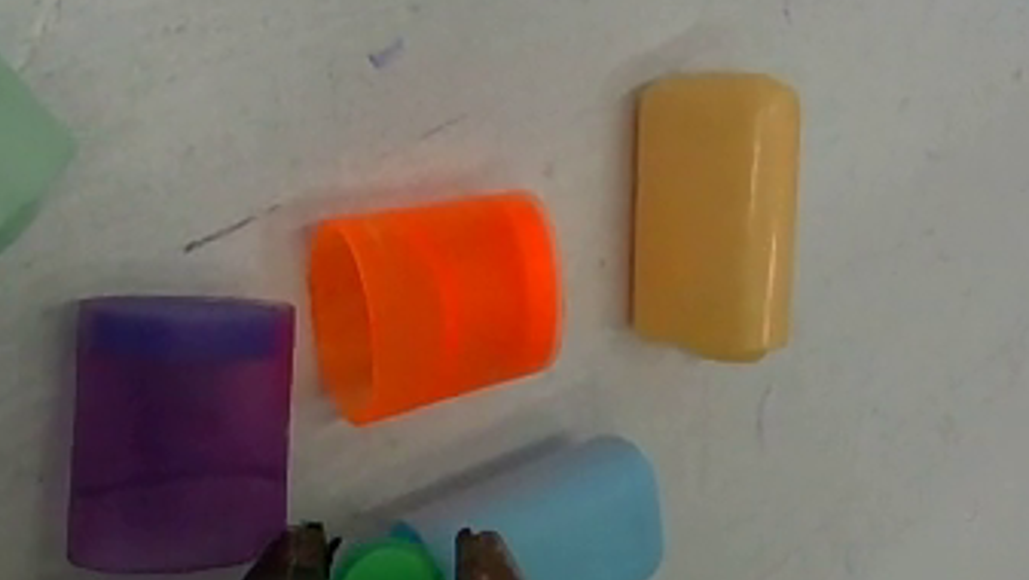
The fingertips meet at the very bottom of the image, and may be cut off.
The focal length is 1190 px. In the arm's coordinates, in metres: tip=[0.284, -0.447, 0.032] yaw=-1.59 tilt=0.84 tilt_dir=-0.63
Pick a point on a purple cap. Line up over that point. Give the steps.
Purple cap: pixel (181, 431)
Where the gripper would land: (338, 511)
Offset right in the picture ≈ -0.026 m
Offset up in the picture ≈ 0.017 m
Picture right, in the arm's axes = (cos(yaw), sin(yaw)) = (cos(-1.59), sin(-1.59)) = (-0.019, -1.000)
Picture up, in the arm's axes = (-sin(yaw), cos(yaw)) = (1.000, -0.019)
Move = offset right · picture right + offset up · picture up = -0.026 · (-0.019, -1.000) + 0.017 · (1.000, -0.019) = (0.017, 0.026) m
Goal = tip + move = (0.284, -0.447) + (0.017, 0.026) = (0.301, -0.421) m
Length of the move = √(0.017² + 0.026²) = 0.031 m
Lined up to begin with (within 0.02 m)? 0.031 ≥ 0.02, so no
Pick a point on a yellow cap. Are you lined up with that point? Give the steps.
Yellow cap: pixel (719, 215)
Where the gripper would land: (338, 511)
Offset right in the picture ≈ 0.055 m
Offset up in the picture ≈ 0.040 m
Picture right, in the arm's axes = (cos(yaw), sin(yaw)) = (cos(-1.59), sin(-1.59)) = (-0.019, -1.000)
Picture up, in the arm's axes = (-sin(yaw), cos(yaw)) = (1.000, -0.019)
Move = offset right · picture right + offset up · picture up = 0.055 · (-0.019, -1.000) + 0.040 · (1.000, -0.019) = (0.039, -0.056) m
Goal = tip + move = (0.284, -0.447) + (0.039, -0.056) = (0.323, -0.503) m
Length of the move = √(0.039² + (-0.056)²) = 0.068 m
Lined up (within 0.02 m)? 0.068 ≥ 0.02, so no
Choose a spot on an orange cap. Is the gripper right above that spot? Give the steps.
Orange cap: pixel (438, 303)
Where the gripper would land: (338, 511)
Offset right in the picture ≈ 0.008 m
Offset up in the picture ≈ 0.030 m
Picture right, in the arm's axes = (cos(yaw), sin(yaw)) = (cos(-1.59), sin(-1.59)) = (-0.019, -1.000)
Picture up, in the arm's axes = (-sin(yaw), cos(yaw)) = (1.000, -0.019)
Move = offset right · picture right + offset up · picture up = 0.008 · (-0.019, -1.000) + 0.030 · (1.000, -0.019) = (0.030, -0.009) m
Goal = tip + move = (0.284, -0.447) + (0.030, -0.009) = (0.314, -0.456) m
Length of the move = √(0.030² + (-0.009)²) = 0.031 m
Lined up (within 0.02 m)? 0.031 ≥ 0.02, so no
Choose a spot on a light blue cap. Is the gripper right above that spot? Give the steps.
Light blue cap: pixel (557, 523)
Where the gripper would land: (338, 511)
Offset right in the picture ≈ 0.027 m
Offset up in the picture ≈ -0.001 m
Picture right, in the arm's axes = (cos(yaw), sin(yaw)) = (cos(-1.59), sin(-1.59)) = (-0.019, -1.000)
Picture up, in the arm's axes = (-sin(yaw), cos(yaw)) = (1.000, -0.019)
Move = offset right · picture right + offset up · picture up = 0.027 · (-0.019, -1.000) + (-0.001) · (1.000, -0.019) = (-0.002, -0.027) m
Goal = tip + move = (0.284, -0.447) + (-0.002, -0.027) = (0.282, -0.474) m
Length of the move = √((-0.002)² + (-0.027)²) = 0.027 m
Lined up (within 0.02 m)? 0.027 ≥ 0.02, so no
